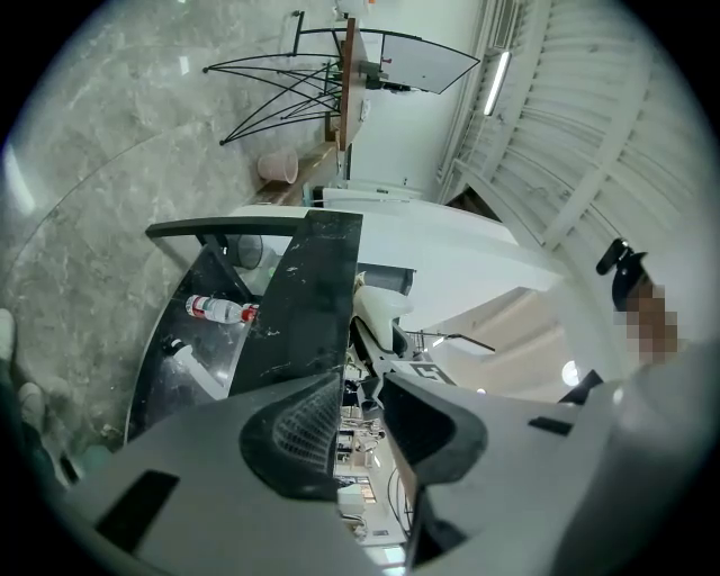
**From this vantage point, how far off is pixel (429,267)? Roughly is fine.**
109 cm.

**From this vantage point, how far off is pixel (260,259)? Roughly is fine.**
97 cm.

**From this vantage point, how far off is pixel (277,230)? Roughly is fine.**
42 cm.

